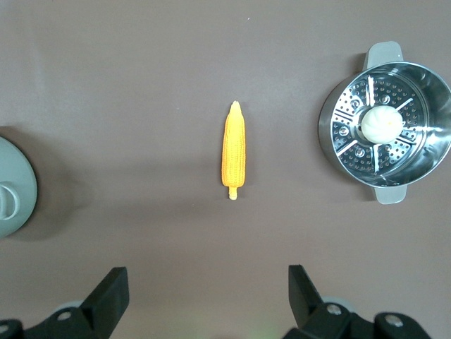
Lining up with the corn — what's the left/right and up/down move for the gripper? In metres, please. 0.03 metres to the right, 0.07 metres up
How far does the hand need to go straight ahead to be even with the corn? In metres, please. 0.41 metres
